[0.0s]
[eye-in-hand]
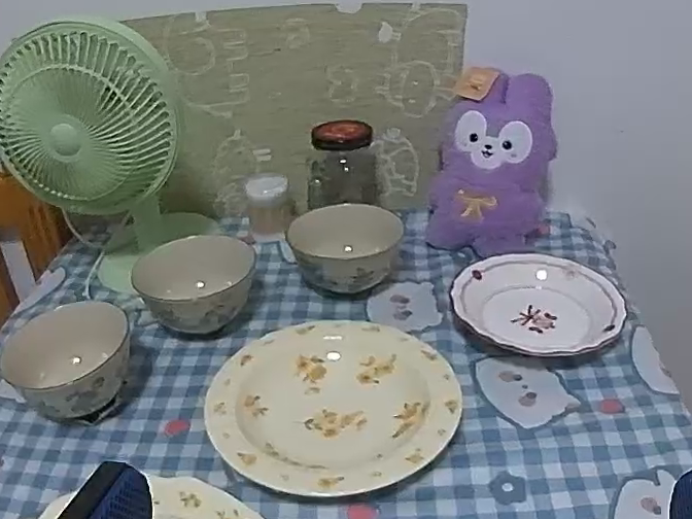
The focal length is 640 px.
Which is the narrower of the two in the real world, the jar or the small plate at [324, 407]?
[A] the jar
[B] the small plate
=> A
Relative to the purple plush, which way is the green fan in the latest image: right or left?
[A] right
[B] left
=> B
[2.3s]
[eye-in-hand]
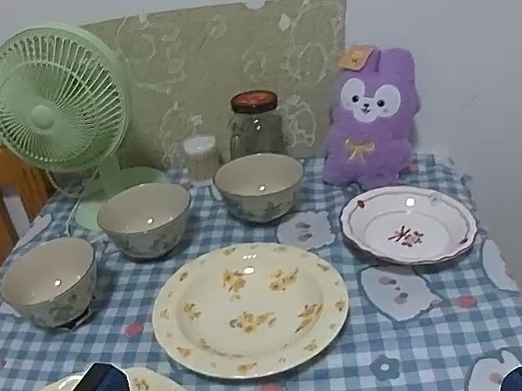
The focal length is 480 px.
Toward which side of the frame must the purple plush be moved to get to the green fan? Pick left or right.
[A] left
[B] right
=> A
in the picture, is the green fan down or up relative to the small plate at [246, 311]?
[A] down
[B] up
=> B
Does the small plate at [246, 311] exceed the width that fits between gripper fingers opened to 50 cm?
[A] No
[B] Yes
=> A
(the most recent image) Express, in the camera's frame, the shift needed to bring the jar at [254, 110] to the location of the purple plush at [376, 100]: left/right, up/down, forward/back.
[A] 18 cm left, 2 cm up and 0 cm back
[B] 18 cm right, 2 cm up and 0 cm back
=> B
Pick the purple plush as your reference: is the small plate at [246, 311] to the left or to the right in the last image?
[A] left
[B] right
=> A
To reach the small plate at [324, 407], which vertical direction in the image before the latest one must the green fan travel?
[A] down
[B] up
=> A
